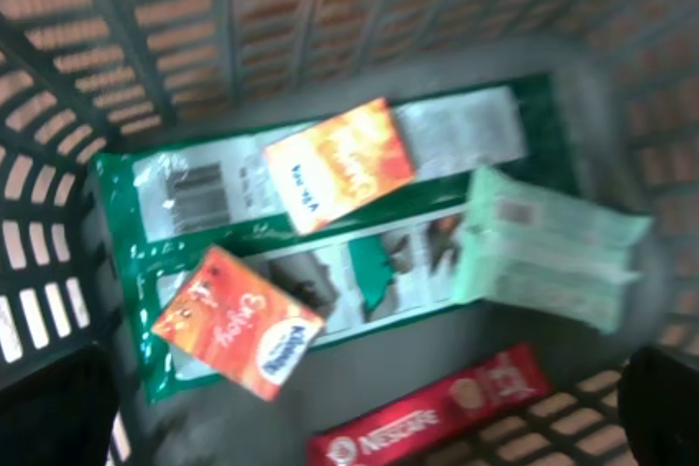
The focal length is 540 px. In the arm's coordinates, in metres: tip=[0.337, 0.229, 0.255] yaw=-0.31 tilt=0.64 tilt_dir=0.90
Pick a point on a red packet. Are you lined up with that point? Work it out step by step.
Red packet: pixel (234, 320)
Spot straight below the gripper: (266, 298)
Error right in the picture ~ -0.016 m
Error up in the picture ~ -0.012 m
Picture right, in the arm's axes = (cos(yaw), sin(yaw)) = (cos(-0.31), sin(-0.31)) = (0.952, -0.305)
Picture up, in the arm's axes = (-sin(yaw), cos(yaw)) = (0.305, 0.952)
Move = error right * picture right + error up * picture up = -0.016 * (0.952, -0.305) + (-0.012) * (0.305, 0.952) = (-0.019, -0.007) m
Target = tip + move = (0.337, 0.229) + (-0.019, -0.007) = (0.318, 0.222) m
Length of the move = sqrt((-0.019)**2 + (-0.007)**2) = 0.02025 m
Lined up (within 0.02 m)? 0.02025 >= 0.02, so no
